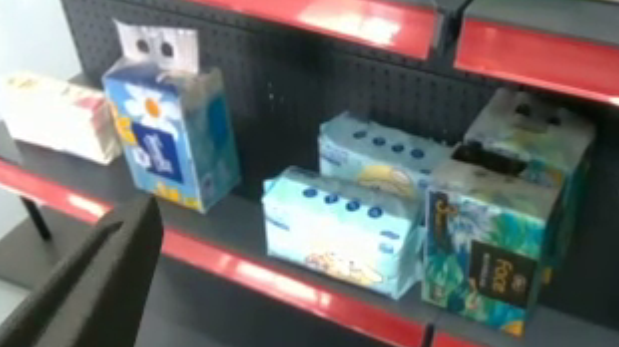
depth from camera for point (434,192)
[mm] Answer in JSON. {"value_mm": 693}
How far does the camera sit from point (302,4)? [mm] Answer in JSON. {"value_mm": 604}
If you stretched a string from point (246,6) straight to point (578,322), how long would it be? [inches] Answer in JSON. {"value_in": 20.9}
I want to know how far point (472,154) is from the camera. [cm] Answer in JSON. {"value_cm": 72.7}
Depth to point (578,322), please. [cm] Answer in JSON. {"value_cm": 76.5}
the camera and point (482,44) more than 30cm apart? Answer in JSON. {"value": true}
